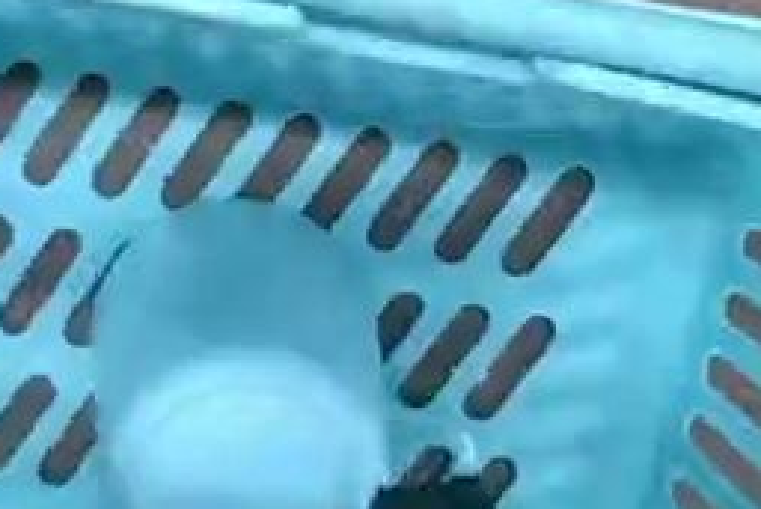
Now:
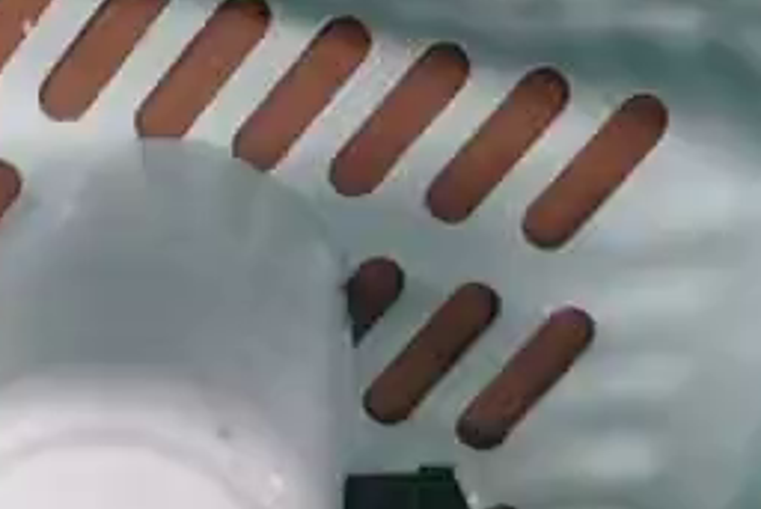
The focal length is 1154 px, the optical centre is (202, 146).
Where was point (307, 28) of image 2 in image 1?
[347, 136]
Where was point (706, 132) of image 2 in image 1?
[620, 189]
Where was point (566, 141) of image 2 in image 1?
[526, 202]
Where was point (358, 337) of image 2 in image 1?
[389, 352]
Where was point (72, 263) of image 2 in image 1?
[241, 317]
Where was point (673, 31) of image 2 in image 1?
[595, 121]
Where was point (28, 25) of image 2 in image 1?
[151, 145]
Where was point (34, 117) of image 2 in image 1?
[158, 209]
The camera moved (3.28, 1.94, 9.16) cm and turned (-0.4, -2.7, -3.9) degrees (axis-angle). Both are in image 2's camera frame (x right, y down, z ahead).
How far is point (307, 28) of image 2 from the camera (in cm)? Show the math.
Same point in image 1: (347, 136)
Lens distortion: small
Without the rotation = (347, 136) rotated by (0.4, 2.7, 3.9) degrees = (403, 140)
Disparity in y = 140 - 28 = 112 px
Pixels from centre = 140 - 146 = -6 px
Depth = (focal length * move down - pixels from centre * move ahead) / disparity = (1154 * 1.94 - (-6) * 9.16) / 112 = (2238.76 - (-54.96)) / 112 = 2293.72 / 112 = 20.5 cm
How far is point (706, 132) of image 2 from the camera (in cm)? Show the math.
Same point in image 1: (620, 189)
Lens distortion: small
Without the rotation = (620, 189) rotated by (0.4, 2.7, 3.9) degrees = (679, 212)
Disparity in y = 212 - 132 = 80 px
Pixels from centre = 212 - 146 = 66 px
Depth = (focal length * move down - pixels from centre * move ahead) / disparity = (1154 * 1.94 - 66 * 9.16) / 80 = (2238.76 - 604.56) / 80 = 1634.2 / 80 = 20.4 cm
